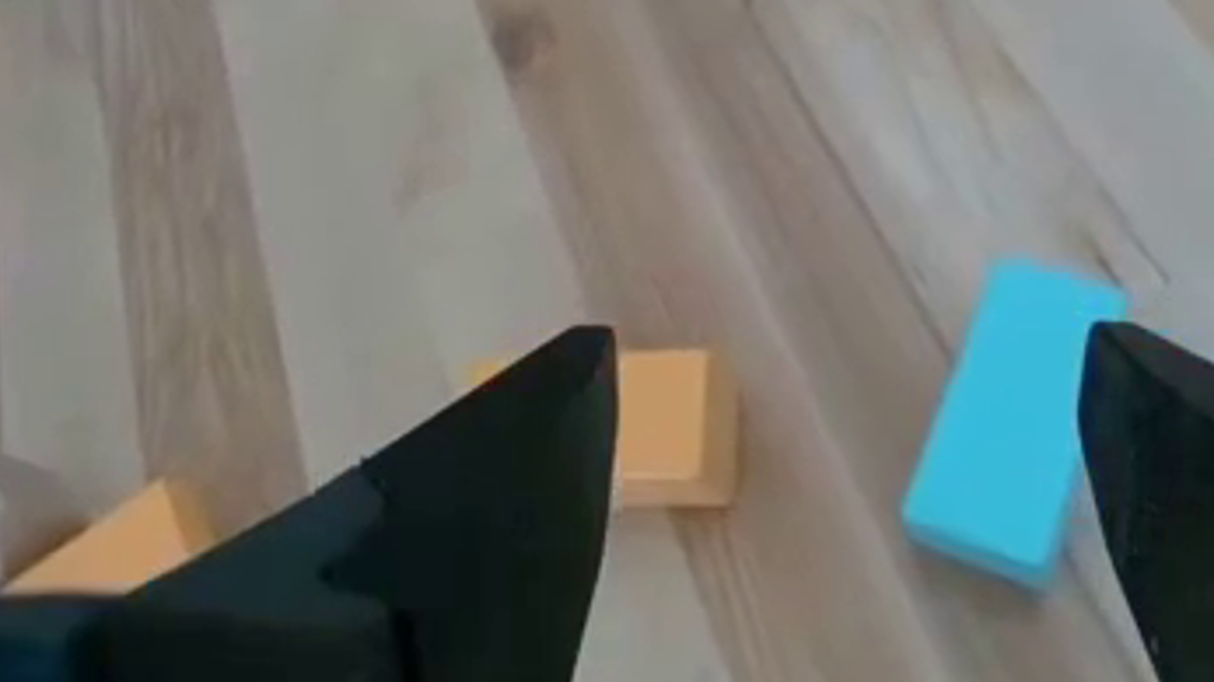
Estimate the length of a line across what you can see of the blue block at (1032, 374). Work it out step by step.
True span ≈ 6.6 cm
Edges: (970, 564), (1069, 265)
Span in the image = √((1069 − 970)² + (564 − 265)²) = 315 px
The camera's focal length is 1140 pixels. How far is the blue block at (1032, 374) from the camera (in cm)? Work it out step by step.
Distance from the camera = focal length × true span ÷ span in the image = 1140 × 6.6 ÷ 315 = 23.9 cm
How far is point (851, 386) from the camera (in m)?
0.274
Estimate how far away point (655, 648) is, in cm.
25.6
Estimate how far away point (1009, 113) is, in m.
0.299
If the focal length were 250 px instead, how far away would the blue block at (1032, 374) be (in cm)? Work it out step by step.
Distance from the camera = focal length × true span ÷ span in the image = 250 × 6.6 ÷ 315 = 5.2 cm
